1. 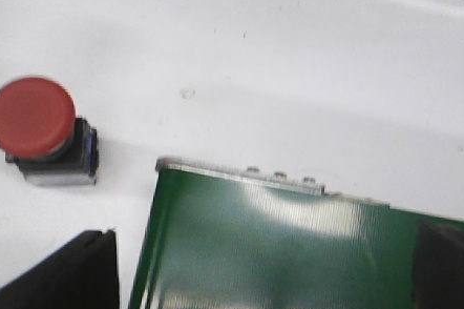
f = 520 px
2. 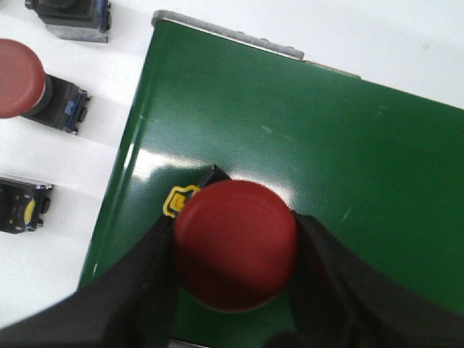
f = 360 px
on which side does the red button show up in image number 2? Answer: left
